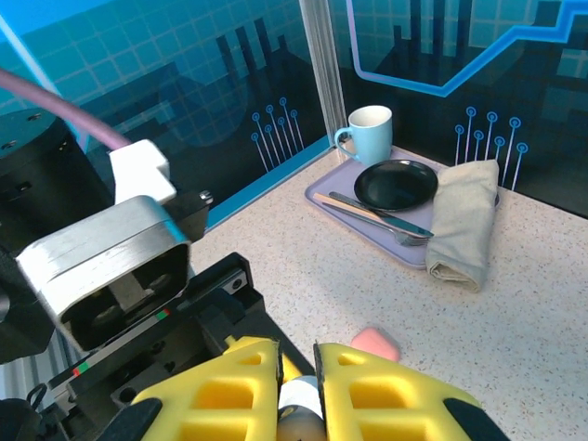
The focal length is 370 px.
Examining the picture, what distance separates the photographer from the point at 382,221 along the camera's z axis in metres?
0.628

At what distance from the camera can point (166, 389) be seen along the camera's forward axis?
0.065 meters

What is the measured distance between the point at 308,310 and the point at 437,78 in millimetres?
450

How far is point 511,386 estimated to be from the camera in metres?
0.405

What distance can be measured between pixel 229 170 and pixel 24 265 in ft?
2.341

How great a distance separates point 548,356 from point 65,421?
48.4 cm

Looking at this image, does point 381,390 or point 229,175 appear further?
point 229,175

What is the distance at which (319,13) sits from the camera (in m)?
0.734

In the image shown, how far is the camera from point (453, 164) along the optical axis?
0.699 m

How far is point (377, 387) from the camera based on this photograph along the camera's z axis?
0.070 meters

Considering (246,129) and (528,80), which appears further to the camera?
(246,129)

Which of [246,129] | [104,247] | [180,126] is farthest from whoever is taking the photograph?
[246,129]

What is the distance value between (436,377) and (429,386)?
0.427m

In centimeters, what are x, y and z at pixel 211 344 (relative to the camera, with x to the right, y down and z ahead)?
(-3.5, 5.3, 15.5)

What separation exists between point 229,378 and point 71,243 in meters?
0.064

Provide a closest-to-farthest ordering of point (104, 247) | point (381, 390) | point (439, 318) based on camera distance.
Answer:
point (381, 390) < point (104, 247) < point (439, 318)

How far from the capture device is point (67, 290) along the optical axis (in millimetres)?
94

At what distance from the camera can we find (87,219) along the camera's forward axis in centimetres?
10.7

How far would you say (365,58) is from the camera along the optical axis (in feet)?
2.400

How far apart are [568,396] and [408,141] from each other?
52.4cm

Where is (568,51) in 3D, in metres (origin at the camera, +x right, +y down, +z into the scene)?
(0.346, -0.213, 0.453)

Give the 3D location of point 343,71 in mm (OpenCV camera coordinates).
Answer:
(109, -330, 803)

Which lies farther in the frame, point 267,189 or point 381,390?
point 267,189
